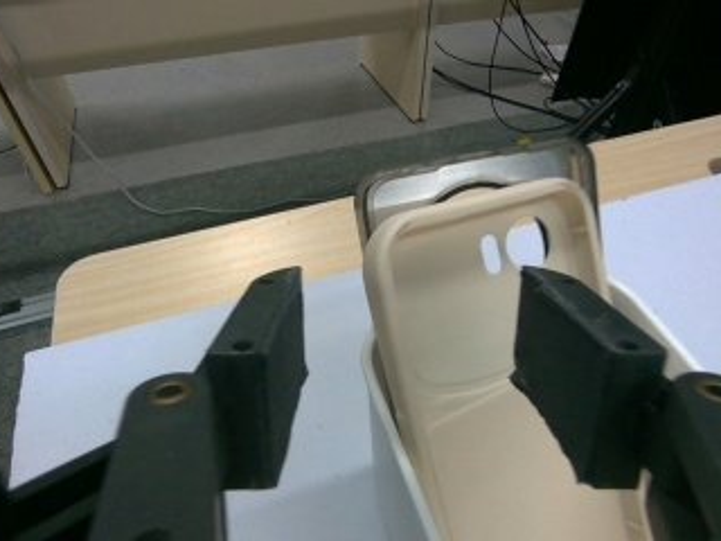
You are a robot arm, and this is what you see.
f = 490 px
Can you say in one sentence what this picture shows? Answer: A black two-fingered gripper is positioned around a cream phone case that stands in a white container on a table, with another case behind it.
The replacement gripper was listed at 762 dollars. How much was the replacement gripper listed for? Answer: It was listed for 762 dollars.
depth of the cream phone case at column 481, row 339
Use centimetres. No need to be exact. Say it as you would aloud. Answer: fifteen centimetres
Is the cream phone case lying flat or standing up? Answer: Standing up, leaning slightly
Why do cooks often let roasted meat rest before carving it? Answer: Resting helps the meat keep more of its juices when it is cut.
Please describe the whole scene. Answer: Two dark gripper fingers reach in from the bottom of the view, on either side of phone cases standing in a white container. The container is on a light wood table partly covered by a white sheet or board. Behind the table there is a grey floor, some pale wooden furniture and a tangle of black cables.
